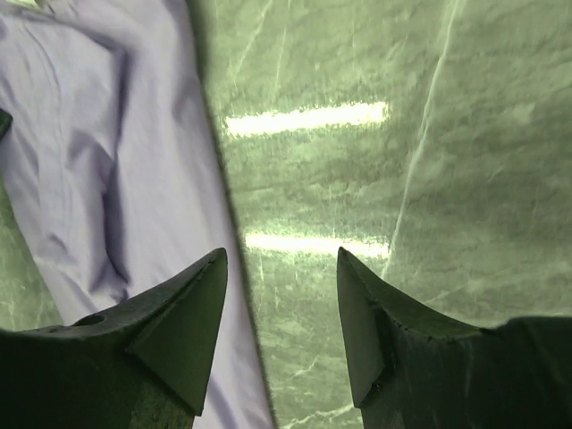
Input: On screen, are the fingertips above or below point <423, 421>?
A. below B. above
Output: B
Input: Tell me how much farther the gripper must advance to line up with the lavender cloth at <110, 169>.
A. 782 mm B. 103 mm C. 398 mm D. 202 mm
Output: B
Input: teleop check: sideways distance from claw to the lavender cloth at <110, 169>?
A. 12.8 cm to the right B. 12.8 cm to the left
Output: B
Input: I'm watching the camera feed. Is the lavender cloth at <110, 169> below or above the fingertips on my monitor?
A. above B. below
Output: A
